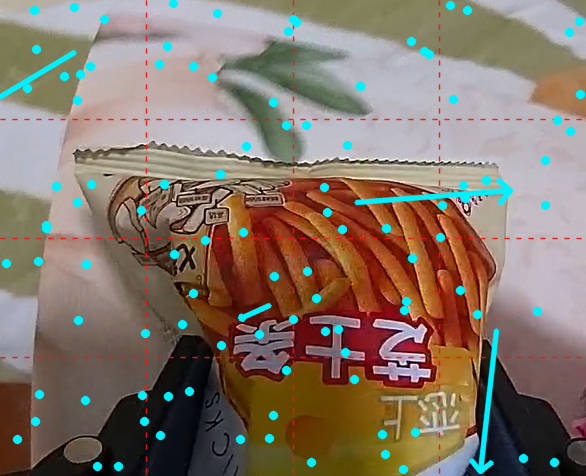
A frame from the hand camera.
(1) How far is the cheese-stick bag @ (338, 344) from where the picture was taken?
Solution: ~88 mm
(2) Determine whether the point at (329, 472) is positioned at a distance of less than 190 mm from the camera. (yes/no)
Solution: yes
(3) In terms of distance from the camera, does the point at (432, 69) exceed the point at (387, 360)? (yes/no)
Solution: yes
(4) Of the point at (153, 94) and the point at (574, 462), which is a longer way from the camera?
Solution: the point at (153, 94)
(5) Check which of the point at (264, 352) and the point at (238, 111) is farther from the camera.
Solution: the point at (238, 111)
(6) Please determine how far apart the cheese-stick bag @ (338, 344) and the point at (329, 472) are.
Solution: ~22 mm
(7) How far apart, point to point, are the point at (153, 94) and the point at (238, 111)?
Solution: ~33 mm
